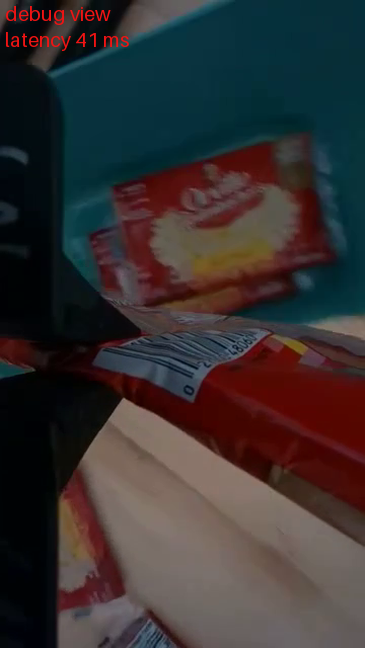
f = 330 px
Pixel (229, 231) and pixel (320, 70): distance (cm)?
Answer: Roughly 10.8 cm.
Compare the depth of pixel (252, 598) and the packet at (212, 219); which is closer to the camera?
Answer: The packet at (212, 219).
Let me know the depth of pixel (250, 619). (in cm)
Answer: Roughly 29.9 cm.
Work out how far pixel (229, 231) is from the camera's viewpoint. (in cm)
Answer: Roughly 24.9 cm.
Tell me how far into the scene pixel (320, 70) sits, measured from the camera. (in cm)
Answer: Roughly 19.3 cm.
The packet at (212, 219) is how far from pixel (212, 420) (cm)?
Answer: Roughly 20.9 cm.
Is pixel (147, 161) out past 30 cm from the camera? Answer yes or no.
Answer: No.
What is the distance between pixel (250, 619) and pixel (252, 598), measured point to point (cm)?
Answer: Roughly 2.1 cm.
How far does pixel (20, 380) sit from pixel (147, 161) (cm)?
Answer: Roughly 22.1 cm.
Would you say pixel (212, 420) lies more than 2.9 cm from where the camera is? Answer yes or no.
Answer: Yes.
